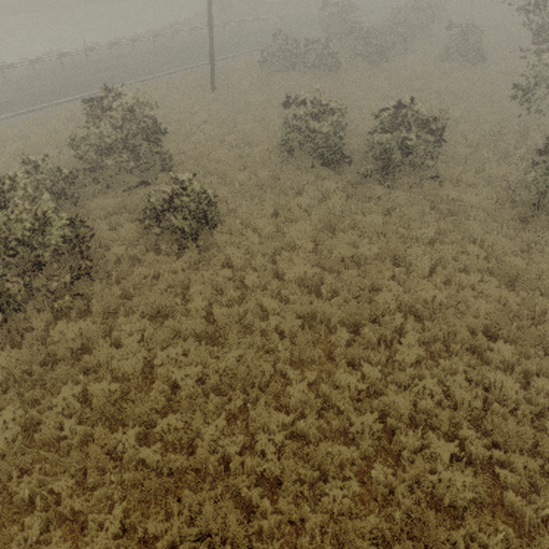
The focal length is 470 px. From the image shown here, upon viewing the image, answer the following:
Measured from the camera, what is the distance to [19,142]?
63.4 feet

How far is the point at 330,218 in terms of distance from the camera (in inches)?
569

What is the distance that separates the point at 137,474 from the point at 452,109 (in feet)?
69.5

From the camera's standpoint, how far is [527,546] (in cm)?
811

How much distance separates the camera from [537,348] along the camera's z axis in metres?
10.8

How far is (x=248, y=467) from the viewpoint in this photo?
8742 mm

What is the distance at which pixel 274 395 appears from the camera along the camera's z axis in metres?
10.2

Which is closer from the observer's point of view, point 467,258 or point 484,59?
point 467,258

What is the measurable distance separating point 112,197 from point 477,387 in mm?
12694

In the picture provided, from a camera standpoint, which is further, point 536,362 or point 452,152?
point 452,152

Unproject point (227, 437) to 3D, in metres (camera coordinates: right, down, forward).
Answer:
(-0.85, 2.81, 8.83)

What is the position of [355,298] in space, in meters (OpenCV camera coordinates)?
(2.08, 0.52, 12.50)

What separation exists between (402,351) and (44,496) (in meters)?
7.35

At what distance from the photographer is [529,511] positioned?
8.09 metres

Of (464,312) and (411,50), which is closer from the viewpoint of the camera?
(464,312)

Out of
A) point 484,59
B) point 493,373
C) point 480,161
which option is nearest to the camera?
point 493,373

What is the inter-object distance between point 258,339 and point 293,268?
9.01 feet

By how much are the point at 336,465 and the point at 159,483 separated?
3.04 meters

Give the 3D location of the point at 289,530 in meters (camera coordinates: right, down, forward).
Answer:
(0.21, 4.00, 8.21)

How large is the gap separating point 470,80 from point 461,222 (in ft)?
54.3

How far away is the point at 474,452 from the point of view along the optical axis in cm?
898

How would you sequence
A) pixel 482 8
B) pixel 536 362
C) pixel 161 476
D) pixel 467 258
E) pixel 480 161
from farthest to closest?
pixel 482 8, pixel 480 161, pixel 467 258, pixel 536 362, pixel 161 476
